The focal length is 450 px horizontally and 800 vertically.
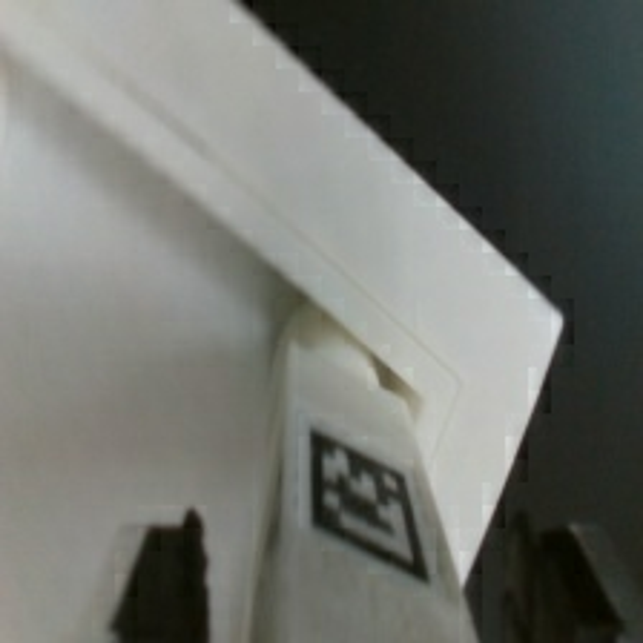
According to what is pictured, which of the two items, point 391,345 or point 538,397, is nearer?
point 391,345

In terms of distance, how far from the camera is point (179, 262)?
0.137m

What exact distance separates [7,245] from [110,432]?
0.042 meters

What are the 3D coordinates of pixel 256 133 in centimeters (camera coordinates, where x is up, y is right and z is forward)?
(2.4, -1.6, 10.6)

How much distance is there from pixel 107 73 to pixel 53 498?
0.285 feet

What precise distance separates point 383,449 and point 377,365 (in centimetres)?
3.3

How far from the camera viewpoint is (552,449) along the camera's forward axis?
0.159 metres

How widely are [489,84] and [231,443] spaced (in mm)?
102

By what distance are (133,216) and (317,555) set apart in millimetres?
95

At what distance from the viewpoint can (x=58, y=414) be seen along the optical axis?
0.467 ft

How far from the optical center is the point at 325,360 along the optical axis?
11.7 cm

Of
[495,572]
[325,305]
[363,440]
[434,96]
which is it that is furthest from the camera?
[495,572]

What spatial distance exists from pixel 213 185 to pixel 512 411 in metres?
0.085

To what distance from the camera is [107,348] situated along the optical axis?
140 mm

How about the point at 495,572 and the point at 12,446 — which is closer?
the point at 12,446

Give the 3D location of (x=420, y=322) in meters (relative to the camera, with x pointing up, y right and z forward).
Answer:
(-0.001, 0.024, 0.117)

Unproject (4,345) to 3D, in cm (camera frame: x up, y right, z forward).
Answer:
(-0.5, -9.7, 13.7)

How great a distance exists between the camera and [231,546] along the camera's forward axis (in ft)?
0.507

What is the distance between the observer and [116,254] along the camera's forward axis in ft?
0.443

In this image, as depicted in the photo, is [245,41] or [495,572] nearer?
[245,41]

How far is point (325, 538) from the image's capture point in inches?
2.71

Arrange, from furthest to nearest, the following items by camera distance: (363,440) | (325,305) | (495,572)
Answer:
(495,572) → (325,305) → (363,440)

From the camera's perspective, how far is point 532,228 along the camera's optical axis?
0.145 m
